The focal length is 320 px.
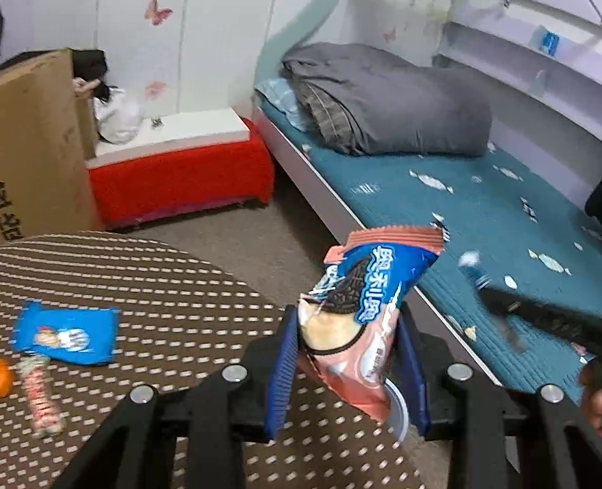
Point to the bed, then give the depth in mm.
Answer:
(496, 218), 911 mm

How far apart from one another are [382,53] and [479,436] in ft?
5.592

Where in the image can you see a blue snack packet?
[66,334]

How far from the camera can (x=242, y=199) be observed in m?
1.410

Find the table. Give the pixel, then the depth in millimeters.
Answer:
[179, 280], 259 millimeters

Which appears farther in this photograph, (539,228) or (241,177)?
(241,177)

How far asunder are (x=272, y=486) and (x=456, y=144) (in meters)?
1.369

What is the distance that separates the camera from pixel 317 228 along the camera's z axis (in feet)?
4.703

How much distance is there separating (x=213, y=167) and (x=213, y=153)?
61 millimetres

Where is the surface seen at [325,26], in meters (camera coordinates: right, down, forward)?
(0.084, -1.076, 1.291)

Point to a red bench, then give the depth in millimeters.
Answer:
[179,178], 1180 millimeters

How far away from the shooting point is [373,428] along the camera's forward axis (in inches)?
7.17

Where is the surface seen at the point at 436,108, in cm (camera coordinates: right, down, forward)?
(52.0, -53.7, 107.3)

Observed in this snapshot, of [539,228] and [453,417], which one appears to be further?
[539,228]

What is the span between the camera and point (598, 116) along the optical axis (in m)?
0.852

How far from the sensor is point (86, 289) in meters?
0.234

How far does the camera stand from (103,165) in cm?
100.9

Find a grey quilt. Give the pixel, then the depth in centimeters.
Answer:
(393, 101), 101.4 centimeters

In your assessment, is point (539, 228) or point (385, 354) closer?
point (385, 354)

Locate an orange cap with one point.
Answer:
(1, 378)

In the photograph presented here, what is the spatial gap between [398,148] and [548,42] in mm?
1045

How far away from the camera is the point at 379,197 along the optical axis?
2.967ft

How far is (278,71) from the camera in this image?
1348 mm
